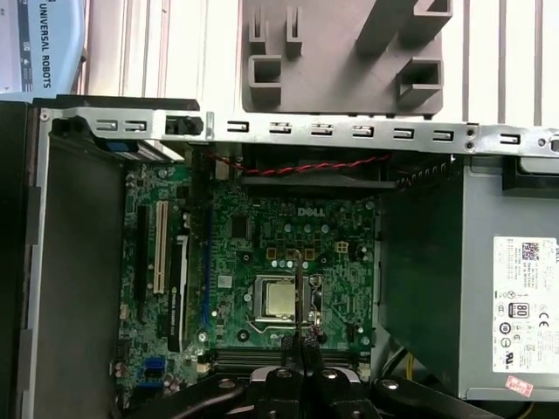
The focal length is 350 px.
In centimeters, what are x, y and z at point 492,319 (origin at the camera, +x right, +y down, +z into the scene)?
(12.2, 6.1, 19.6)

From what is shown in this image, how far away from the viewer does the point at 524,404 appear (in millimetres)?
269

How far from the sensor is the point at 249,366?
32.9cm

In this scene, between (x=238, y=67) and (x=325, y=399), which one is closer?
(x=325, y=399)

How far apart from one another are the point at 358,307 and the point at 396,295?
4.8cm

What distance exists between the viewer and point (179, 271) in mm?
263

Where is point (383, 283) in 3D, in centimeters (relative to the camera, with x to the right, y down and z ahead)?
(10.1, 6.8, 33.6)

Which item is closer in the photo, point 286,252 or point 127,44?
point 286,252

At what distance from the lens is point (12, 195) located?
0.176 metres

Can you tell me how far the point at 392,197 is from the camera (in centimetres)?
31.8

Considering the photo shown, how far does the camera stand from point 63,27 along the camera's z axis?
1.036 feet

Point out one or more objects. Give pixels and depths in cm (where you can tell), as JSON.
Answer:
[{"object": "ram", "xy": [299, 293]}, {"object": "processor socket", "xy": [281, 300], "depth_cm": 32.8}]

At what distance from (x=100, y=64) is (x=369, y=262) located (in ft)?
1.111

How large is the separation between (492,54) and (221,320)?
392 millimetres

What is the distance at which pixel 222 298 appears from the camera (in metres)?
0.332

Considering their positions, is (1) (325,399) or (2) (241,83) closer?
(1) (325,399)

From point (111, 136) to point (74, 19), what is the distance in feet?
0.727

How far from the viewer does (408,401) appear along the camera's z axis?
0.100 meters
